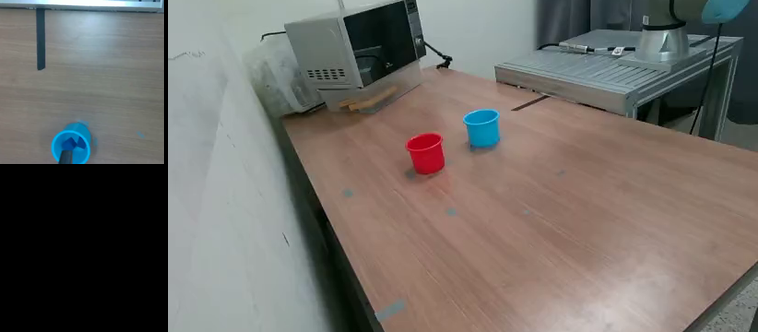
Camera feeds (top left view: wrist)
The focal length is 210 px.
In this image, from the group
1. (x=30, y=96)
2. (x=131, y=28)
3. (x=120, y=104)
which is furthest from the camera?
(x=30, y=96)

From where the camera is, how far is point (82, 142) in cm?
57.8

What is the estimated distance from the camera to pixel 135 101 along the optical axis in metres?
0.544

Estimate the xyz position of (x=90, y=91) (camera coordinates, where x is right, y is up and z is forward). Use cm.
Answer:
(2.4, -2.6, 56.3)

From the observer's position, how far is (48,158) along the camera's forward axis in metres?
0.624

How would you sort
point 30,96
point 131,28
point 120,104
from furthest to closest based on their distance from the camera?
point 30,96 → point 120,104 → point 131,28

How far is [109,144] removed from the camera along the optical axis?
0.581 m

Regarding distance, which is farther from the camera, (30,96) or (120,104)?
(30,96)

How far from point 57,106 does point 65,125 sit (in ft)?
0.189

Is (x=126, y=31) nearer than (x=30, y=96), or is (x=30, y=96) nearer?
(x=126, y=31)

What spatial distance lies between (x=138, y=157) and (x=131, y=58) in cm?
27.3

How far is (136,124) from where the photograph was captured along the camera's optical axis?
0.556 m

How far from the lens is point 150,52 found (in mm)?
516

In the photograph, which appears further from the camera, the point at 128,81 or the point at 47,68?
the point at 47,68

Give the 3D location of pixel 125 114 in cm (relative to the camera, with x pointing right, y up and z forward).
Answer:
(11.6, -8.7, 55.6)

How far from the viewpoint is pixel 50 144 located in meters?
0.614

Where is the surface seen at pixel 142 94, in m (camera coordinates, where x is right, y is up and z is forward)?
(0.158, -0.033, 0.538)

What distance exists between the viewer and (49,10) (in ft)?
1.783

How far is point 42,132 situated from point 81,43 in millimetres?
281

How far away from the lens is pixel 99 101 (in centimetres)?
56.3

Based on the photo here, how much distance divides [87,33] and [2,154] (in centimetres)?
44.5

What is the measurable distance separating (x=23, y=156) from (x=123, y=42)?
44.5cm

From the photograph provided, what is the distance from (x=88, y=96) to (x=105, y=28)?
0.183 meters
